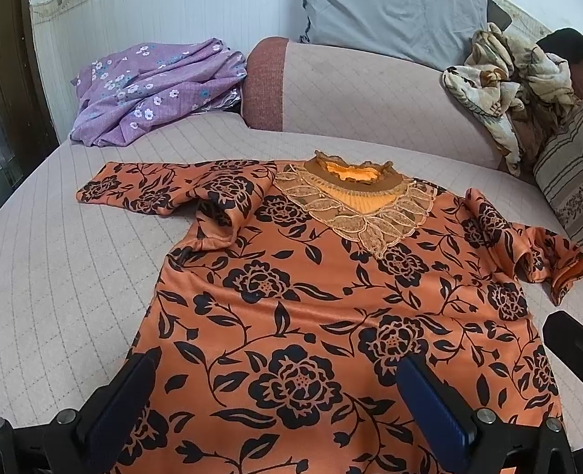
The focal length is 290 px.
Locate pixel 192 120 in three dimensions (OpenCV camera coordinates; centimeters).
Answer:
(-22.6, -28.1, 60.3)

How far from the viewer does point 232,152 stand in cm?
51.6

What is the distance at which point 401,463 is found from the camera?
0.16 meters

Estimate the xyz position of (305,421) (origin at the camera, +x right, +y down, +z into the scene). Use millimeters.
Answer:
(13, 143, 189)

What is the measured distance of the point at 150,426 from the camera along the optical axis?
0.17 metres

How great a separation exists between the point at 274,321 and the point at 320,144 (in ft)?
1.42

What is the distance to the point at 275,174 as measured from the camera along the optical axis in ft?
1.34

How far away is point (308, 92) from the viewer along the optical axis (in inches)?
23.24

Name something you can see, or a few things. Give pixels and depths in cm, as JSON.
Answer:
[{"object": "quilted pink bed cover", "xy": [42, 288], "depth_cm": 25.0}, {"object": "bolster", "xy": [367, 89], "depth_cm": 57.8}]

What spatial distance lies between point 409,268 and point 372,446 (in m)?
0.21

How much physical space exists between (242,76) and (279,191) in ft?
1.30

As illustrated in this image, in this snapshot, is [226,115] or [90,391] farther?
[226,115]

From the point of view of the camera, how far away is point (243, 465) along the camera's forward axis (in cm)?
15.9

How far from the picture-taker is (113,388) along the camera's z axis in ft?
0.22

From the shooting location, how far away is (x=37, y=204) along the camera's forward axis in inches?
14.82

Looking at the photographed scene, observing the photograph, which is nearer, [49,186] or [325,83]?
[49,186]

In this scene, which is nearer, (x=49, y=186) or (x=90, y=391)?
(x=90, y=391)

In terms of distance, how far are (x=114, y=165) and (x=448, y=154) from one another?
0.75 m
